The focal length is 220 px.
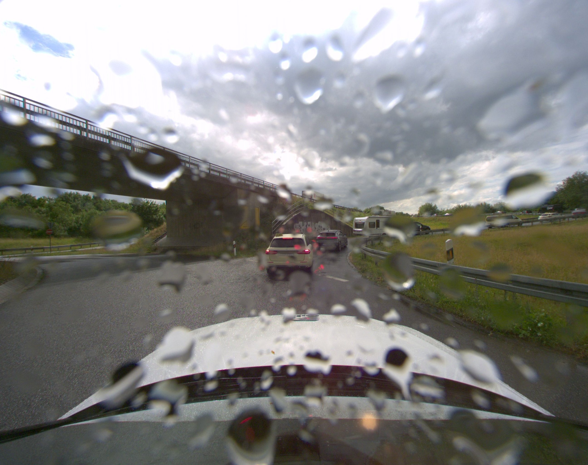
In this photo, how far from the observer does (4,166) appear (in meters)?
11.3

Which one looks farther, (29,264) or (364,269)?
(29,264)

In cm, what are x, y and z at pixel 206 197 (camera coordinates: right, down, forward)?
(-983, -355, 2368)

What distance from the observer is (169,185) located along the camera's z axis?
1774 centimetres

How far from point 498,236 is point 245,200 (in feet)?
84.7

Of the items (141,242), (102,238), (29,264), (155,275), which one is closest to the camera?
(155,275)

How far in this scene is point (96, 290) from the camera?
6.16 m

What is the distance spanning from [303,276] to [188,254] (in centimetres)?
1425

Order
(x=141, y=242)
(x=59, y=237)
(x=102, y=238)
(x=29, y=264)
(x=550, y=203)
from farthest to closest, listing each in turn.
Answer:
1. (x=550, y=203)
2. (x=102, y=238)
3. (x=59, y=237)
4. (x=141, y=242)
5. (x=29, y=264)

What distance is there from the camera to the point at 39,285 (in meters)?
6.79

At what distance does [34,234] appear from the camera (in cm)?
4386

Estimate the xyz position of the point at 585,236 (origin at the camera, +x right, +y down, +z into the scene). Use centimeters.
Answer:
(2349, 42, 1798)

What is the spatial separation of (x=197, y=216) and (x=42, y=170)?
13.7 m

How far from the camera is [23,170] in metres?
12.1

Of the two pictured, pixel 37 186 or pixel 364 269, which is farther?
pixel 37 186

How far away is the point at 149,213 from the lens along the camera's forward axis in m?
69.3

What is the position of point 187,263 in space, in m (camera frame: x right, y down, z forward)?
(-5.91, 1.69, 11.80)

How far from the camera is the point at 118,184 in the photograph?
1633 cm

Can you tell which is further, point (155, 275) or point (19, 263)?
point (19, 263)

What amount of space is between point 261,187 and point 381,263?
66.8 ft

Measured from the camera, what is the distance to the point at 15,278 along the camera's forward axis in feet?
21.9

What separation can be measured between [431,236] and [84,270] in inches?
1118

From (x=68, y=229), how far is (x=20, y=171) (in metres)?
52.0
